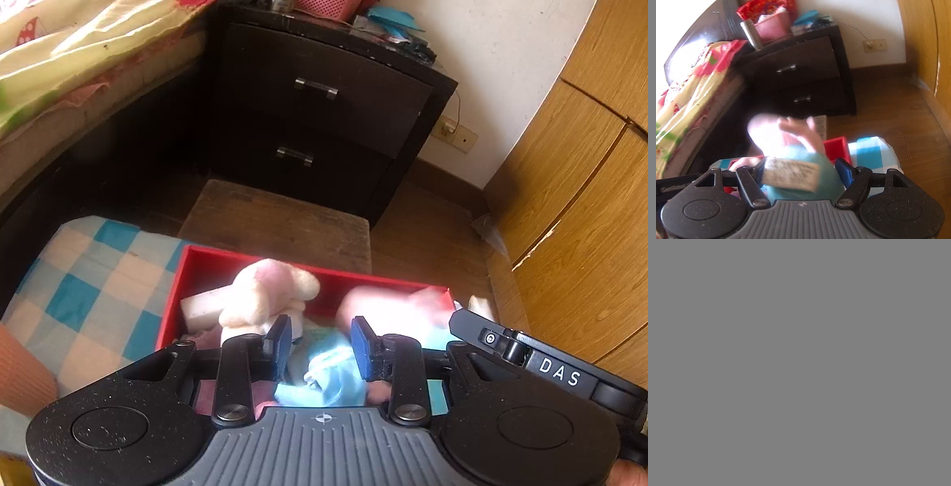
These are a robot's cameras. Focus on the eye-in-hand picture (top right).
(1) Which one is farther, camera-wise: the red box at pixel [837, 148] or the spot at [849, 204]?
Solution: the red box at pixel [837, 148]
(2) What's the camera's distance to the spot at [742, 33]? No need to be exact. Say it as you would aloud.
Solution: seven hundred ninety-three millimetres
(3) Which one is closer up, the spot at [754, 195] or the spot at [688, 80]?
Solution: the spot at [754, 195]
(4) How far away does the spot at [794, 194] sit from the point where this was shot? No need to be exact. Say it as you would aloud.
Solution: eighty-nine millimetres
